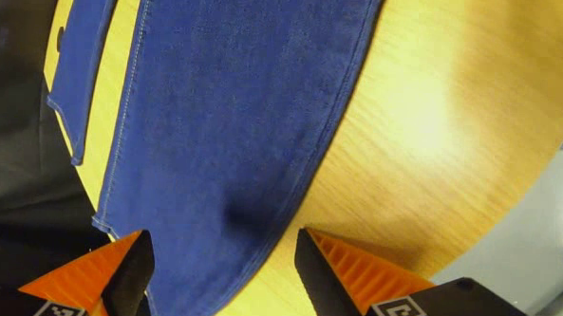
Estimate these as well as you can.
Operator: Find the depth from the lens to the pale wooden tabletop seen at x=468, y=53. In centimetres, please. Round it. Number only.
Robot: 9
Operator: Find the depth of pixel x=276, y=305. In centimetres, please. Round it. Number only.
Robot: 16
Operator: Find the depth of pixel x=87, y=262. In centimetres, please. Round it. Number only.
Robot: 10
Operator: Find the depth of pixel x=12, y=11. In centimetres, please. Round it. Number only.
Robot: 35
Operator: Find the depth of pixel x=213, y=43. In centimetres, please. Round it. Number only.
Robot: 16
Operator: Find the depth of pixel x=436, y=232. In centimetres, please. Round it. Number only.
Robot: 11
